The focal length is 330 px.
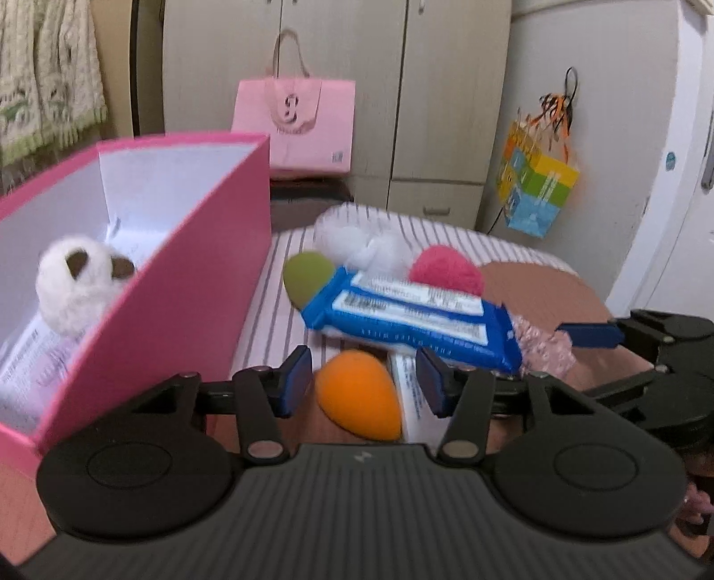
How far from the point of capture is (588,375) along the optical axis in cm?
21.0

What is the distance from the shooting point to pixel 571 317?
271 millimetres

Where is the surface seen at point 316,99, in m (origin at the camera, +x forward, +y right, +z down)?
(0.763, -0.111, -0.451)

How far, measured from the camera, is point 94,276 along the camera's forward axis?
159mm

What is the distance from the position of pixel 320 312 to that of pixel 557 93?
869 millimetres

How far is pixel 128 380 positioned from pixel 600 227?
0.756 meters

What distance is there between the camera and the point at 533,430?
0.063m

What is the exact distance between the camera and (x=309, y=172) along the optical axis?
807mm

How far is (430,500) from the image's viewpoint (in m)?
0.047

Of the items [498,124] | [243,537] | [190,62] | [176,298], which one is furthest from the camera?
[498,124]

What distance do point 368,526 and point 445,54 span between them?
3.507 feet

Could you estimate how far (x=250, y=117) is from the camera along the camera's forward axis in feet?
2.466

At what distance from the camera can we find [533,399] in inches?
3.10

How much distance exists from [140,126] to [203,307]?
114.0 centimetres

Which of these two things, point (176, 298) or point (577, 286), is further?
point (577, 286)

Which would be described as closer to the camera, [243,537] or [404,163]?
[243,537]

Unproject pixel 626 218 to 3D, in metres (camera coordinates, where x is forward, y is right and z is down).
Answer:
(0.483, 0.510, -0.110)

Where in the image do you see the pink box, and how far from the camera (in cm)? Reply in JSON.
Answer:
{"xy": [179, 286], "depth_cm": 12.0}
